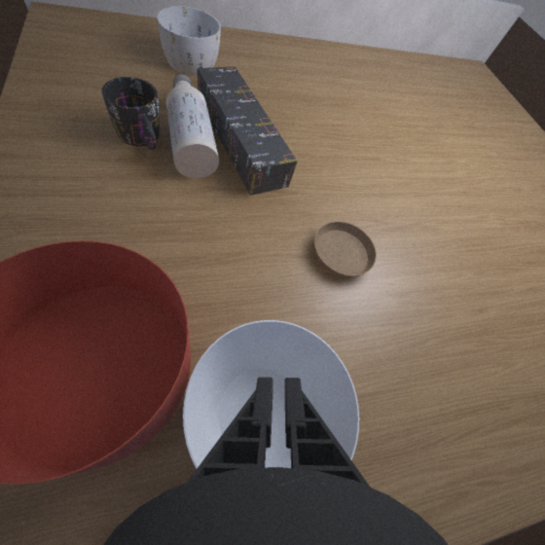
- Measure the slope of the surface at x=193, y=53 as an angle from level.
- 86°
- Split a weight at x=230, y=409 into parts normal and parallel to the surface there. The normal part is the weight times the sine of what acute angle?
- 90°
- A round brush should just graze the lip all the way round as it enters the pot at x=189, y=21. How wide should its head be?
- 4.0 in
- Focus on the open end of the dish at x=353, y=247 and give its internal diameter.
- 3.4 in
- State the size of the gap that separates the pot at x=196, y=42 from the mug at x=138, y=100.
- 5.3 in
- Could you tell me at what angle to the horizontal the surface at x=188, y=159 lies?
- 90°
